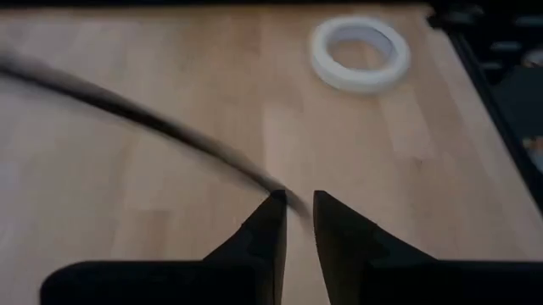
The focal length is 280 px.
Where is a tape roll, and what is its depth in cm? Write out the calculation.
Pixel: (362, 29)
Edges: (311, 55), (410, 55)
Apparent size = 410 − 311 = 99 px
Real size ≈ 11.3 cm
Depth = focal length × real size ÷ apparent size = 280 × 11.3 ÷ 99 = 32.0 cm
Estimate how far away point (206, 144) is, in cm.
27.2
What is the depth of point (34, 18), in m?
0.36
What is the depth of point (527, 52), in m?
0.45
